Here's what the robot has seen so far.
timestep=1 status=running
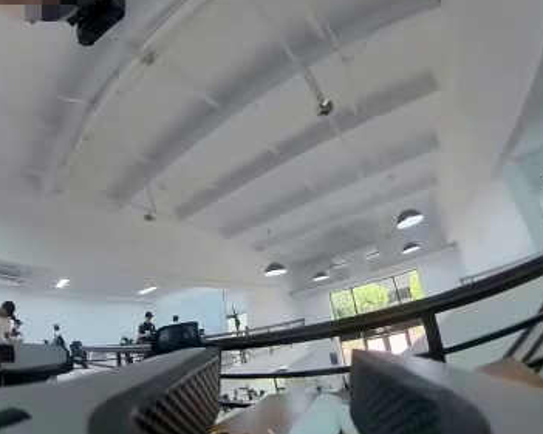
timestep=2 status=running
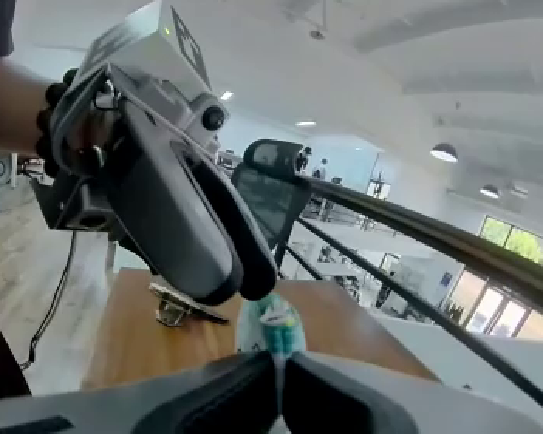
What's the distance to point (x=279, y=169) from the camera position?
1.03 metres
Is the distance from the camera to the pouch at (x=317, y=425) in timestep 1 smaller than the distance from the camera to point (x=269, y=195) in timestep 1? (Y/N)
Y
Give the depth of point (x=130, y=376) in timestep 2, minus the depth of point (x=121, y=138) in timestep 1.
-2.68 metres
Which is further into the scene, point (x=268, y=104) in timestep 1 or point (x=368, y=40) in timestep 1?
point (x=268, y=104) in timestep 1
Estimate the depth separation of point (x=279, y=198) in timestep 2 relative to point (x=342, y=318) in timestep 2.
0.50 metres
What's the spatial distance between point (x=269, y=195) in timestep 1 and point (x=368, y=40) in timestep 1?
3.54 metres
